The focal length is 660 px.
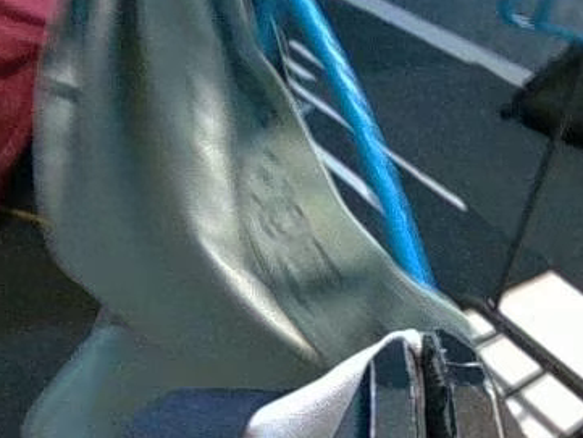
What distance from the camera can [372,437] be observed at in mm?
78

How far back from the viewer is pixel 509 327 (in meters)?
1.100

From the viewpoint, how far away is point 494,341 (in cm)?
124.0

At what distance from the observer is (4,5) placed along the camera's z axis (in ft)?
3.847

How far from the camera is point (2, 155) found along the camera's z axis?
1233 millimetres

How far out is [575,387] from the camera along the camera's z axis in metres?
1.007
